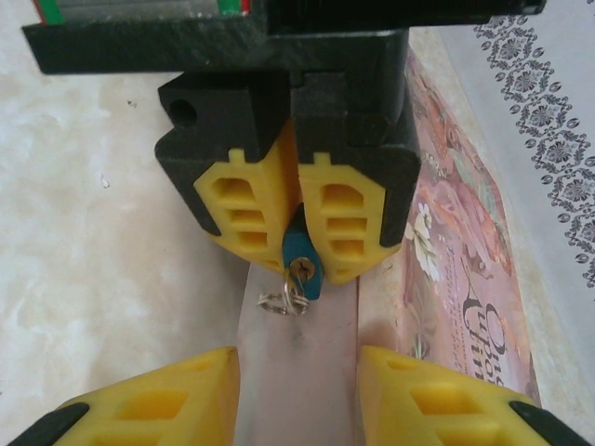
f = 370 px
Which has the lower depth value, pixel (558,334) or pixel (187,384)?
pixel (187,384)

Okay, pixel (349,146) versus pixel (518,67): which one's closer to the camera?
pixel (349,146)

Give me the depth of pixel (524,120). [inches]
21.5

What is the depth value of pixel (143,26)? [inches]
2.4

